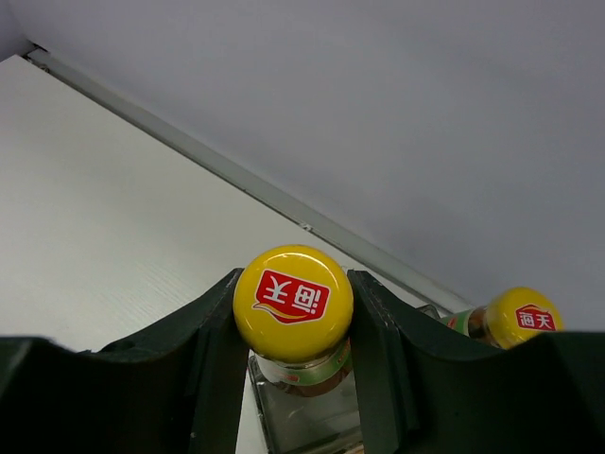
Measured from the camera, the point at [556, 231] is 283mm away.
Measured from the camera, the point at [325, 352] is 83mm away.
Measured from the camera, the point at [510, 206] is 290mm away.
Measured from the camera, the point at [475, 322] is 196mm away.
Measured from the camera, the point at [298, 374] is 106mm away.
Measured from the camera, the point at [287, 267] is 105mm away.
